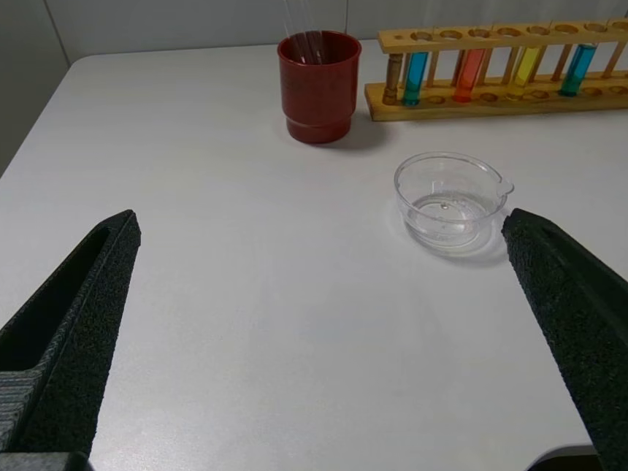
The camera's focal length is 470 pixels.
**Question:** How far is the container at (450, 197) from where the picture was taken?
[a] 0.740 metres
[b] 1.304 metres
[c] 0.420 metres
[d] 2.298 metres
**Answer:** [c] 0.420 metres

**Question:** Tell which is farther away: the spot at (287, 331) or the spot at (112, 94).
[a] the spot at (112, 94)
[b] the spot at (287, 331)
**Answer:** [a] the spot at (112, 94)

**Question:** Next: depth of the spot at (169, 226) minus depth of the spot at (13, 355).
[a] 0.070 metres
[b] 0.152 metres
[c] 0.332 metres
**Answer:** [c] 0.332 metres

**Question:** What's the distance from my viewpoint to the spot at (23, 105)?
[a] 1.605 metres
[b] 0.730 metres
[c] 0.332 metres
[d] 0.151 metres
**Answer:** [b] 0.730 metres

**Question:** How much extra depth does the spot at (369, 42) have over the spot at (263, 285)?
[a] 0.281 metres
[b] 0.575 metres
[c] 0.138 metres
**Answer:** [a] 0.281 metres

